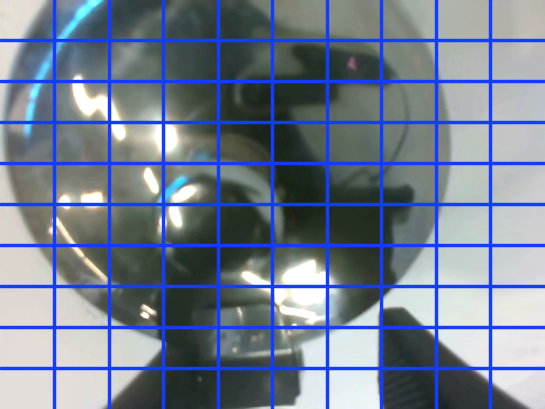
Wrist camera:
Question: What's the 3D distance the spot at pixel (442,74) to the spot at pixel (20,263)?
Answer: Around 17.0 centimetres, point to point.

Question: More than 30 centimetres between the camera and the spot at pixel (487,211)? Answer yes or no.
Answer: no

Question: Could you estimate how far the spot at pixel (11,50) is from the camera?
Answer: Roughly 16.8 centimetres.

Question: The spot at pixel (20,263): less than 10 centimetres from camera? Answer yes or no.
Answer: no

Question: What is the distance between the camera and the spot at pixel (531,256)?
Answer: The camera is 20.4 centimetres from the spot at pixel (531,256).

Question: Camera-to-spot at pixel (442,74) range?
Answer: 17.8 centimetres or so.

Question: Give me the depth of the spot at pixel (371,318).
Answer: Estimated at 21.4 centimetres.

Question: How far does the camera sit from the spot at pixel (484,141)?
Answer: It's roughly 18.6 centimetres from the lens.

